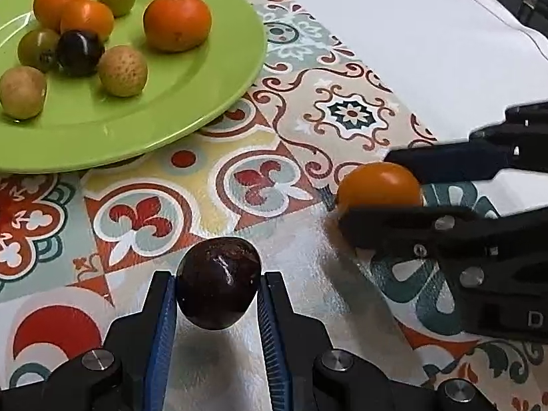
Prompt: What does the tan round fruit located at column 122, row 68 measure across in inches? Use a full sentence.
Response: A gripper closing on the tan round fruit located at column 122, row 68 needs an opening of about 1.0 inches.

Prompt: Given the green plate located at column 86, row 128 and the large orange located at column 178, row 20, return the one closer to the camera. Use a full sentence.
Response: Checking the green plate located at column 86, row 128 against the large orange located at column 178, row 20, the one with less depth is the green plate.

